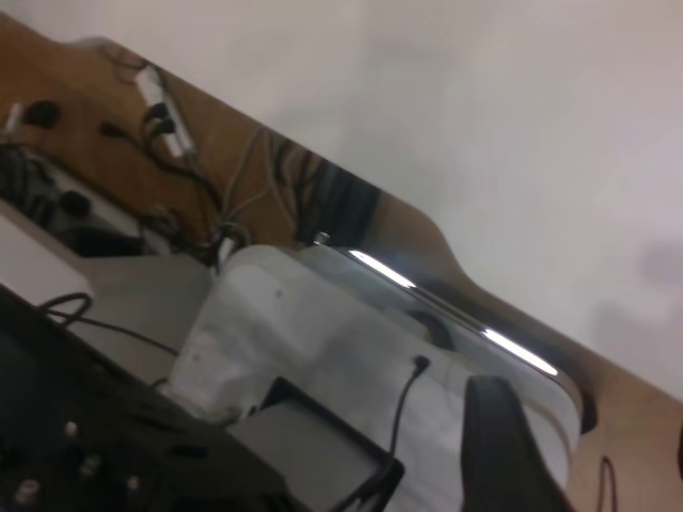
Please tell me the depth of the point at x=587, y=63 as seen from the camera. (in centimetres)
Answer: approximately 38.8 cm
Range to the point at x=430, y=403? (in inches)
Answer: approximately 31.2 in
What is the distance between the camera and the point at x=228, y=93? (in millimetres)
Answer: approximately 502 mm
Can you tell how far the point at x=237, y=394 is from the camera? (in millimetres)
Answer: approximately 940 mm
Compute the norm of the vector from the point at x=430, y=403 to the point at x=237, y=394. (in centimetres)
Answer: approximately 29.7 cm
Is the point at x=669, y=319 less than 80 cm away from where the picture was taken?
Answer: yes
